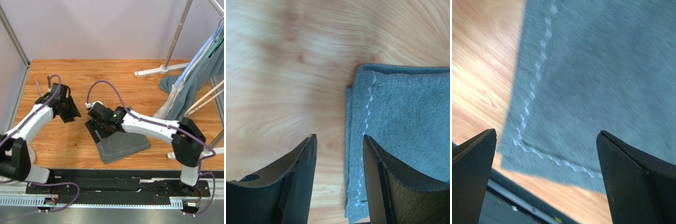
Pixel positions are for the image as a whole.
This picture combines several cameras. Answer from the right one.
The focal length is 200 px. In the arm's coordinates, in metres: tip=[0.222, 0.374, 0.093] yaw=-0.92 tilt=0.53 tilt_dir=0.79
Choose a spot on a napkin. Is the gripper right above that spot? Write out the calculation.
Napkin: at (639, 70)
Spot straight below the gripper: (552, 101)
Error right in the picture ≈ 0.089 m
Error up in the picture ≈ 0.035 m
Picture right, in the arm's axes = (cos(yaw), sin(yaw)) = (cos(-0.92), sin(-0.92)) = (0.606, -0.796)
Picture up, in the arm's axes = (-sin(yaw), cos(yaw)) = (0.796, 0.606)
Move = error right × picture right + error up × picture up = 0.089 × (0.606, -0.796) + 0.035 × (0.796, 0.606) = (0.082, -0.050) m
Target = tip + move = (0.222, 0.374) + (0.082, -0.050) = (0.304, 0.324) m
Distance to move = √(0.082² + (-0.050)²) = 0.096 m
Lined up (within 0.02 m)? 0.096 ≥ 0.02, so no
